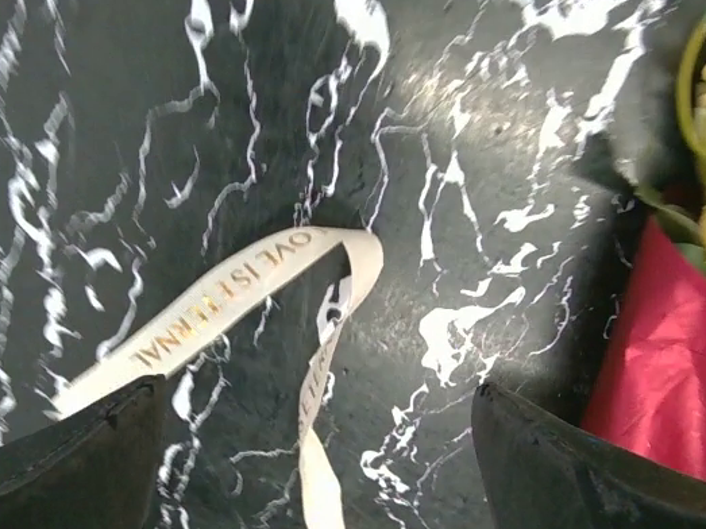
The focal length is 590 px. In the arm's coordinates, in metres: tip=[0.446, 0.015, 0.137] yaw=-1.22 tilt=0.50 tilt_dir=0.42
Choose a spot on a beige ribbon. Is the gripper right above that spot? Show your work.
Beige ribbon: at (254, 273)
Spot straight below the gripper: (329, 264)
Gap right in the image ≈ -0.035 m
Gap up in the image ≈ -0.004 m
Image right, in the arm's axes = (cos(yaw), sin(yaw)) = (cos(-1.22), sin(-1.22)) = (0.344, -0.939)
Image up, in the arm's axes = (-sin(yaw), cos(yaw)) = (0.939, 0.344)
Move = gap right × image right + gap up × image up = -0.035 × (0.344, -0.939) + (-0.004) × (0.939, 0.344) = (-0.016, 0.031) m
Target = tip + move = (0.446, 0.015) + (-0.016, 0.031) = (0.430, 0.046) m
Length of the move = √((-0.016)² + 0.031²) = 0.035 m
Lined up (within 0.02 m)? 0.035 ≥ 0.02, so no
